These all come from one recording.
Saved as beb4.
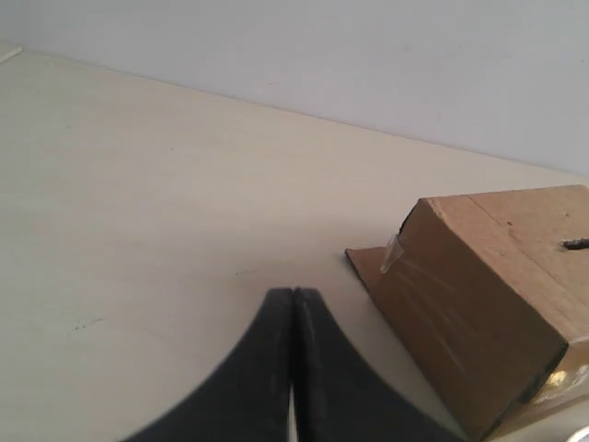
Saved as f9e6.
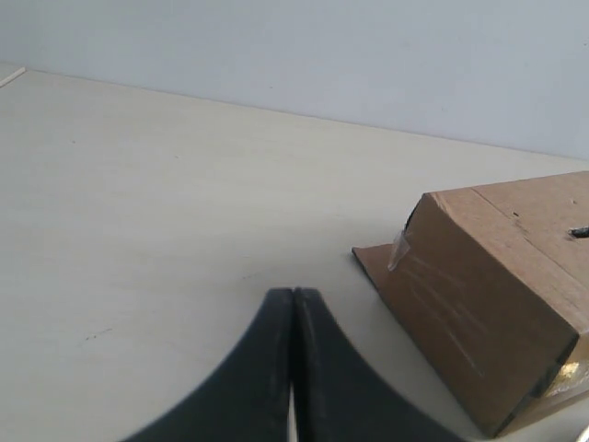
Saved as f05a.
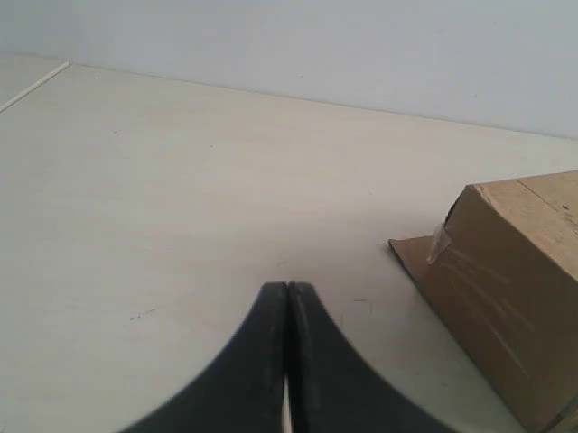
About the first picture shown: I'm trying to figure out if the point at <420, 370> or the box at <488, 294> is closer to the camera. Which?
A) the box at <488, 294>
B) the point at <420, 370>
A

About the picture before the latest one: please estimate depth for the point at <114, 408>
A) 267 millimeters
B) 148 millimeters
A

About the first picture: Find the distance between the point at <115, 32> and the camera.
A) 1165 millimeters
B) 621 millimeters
B

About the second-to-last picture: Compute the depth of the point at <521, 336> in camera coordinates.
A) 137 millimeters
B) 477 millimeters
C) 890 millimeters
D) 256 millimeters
D

